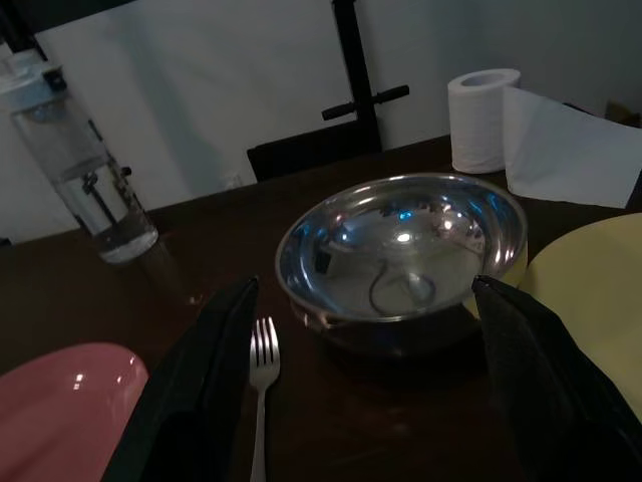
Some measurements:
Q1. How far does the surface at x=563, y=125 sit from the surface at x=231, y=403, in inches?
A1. About 14.9in apart.

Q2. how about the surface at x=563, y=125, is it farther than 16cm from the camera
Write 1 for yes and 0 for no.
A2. 1

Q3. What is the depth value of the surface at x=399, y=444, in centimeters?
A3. Its depth is about 21.4cm.

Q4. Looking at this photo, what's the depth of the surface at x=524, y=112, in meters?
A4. Looks like 0.365m.

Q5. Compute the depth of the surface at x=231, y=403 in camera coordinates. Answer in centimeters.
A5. 7.9cm.

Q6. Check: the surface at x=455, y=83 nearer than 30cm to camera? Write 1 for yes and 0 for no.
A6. 0

